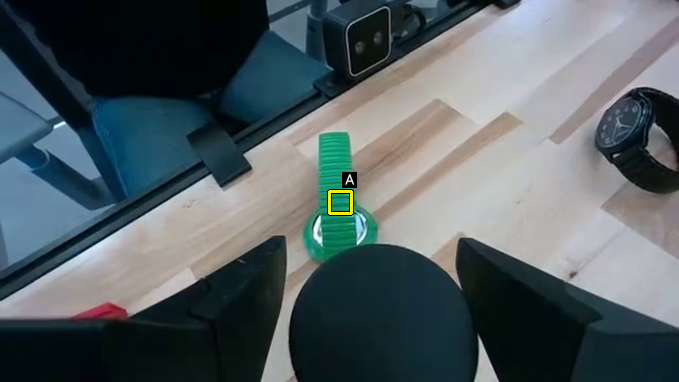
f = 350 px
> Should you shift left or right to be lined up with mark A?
left
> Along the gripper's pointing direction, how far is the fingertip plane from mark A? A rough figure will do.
roughly 7 centimetres
